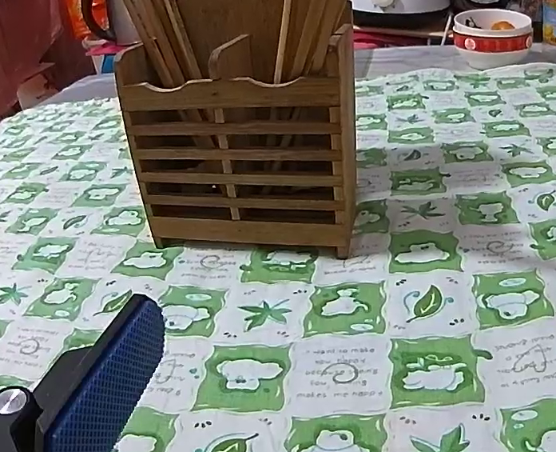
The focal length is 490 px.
Can you tell if the tablecloth located at (x=443, y=367) is closer to the camera than the wooden holder located at (x=248, y=159)?
Answer:
yes
Tell me the distance from the viewpoint to the spot at pixel (x=90, y=367). [inches] Answer in a sentence.
Answer:
It's roughly 3.4 in from the lens.
How much more depth does the spot at pixel (x=77, y=91) have than the spot at pixel (x=46, y=288) in inches? Answer in a sentence.
Answer:
The spot at pixel (x=77, y=91) sits 20.0 in further back.
